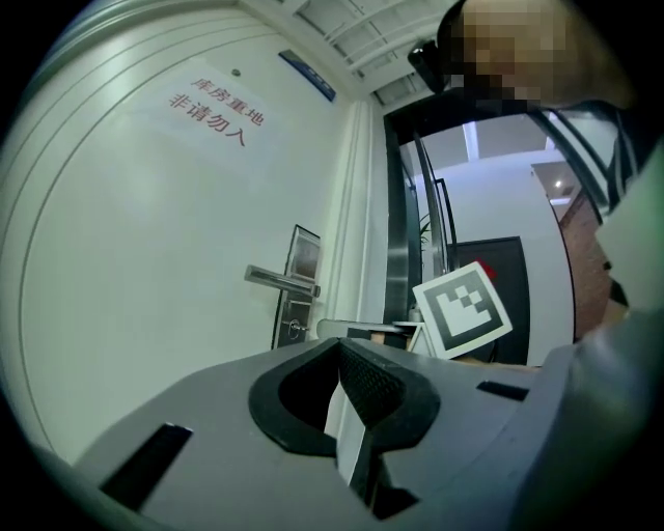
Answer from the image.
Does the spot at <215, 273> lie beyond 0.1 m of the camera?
yes
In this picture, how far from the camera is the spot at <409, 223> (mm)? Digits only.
604
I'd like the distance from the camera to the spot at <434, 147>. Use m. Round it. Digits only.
2.79
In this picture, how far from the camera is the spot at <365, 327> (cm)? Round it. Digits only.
15
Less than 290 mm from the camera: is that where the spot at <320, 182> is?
no
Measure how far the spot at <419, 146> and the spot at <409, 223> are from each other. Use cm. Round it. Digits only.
50
